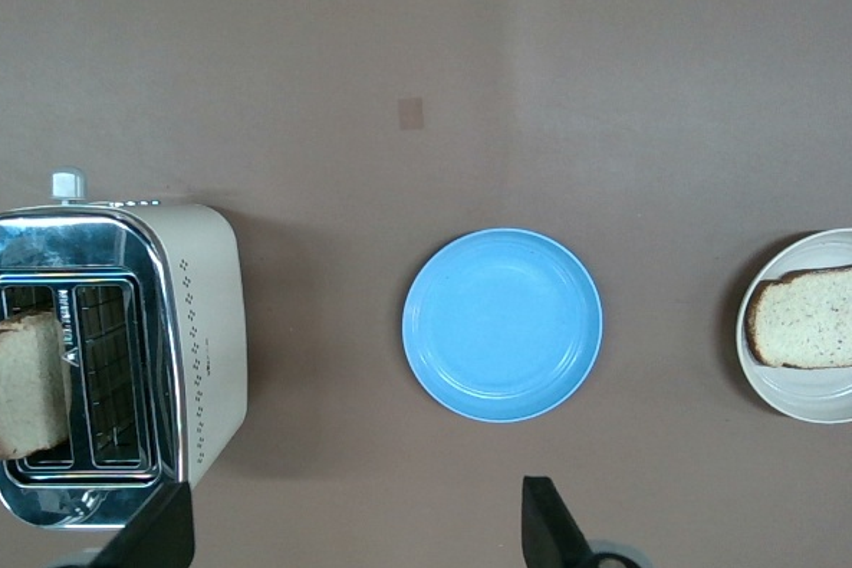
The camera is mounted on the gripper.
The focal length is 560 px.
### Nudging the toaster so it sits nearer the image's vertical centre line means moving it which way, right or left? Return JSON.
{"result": "right"}

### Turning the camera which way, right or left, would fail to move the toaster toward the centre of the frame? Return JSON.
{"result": "right"}

